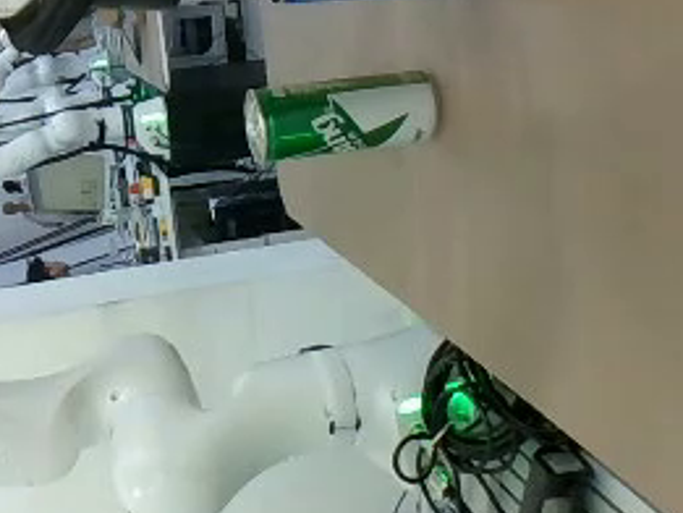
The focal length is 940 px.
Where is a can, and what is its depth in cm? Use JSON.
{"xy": [367, 113], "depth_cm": 64.2}
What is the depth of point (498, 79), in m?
0.57
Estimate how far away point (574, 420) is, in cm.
54.9
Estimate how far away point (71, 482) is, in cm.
204.0
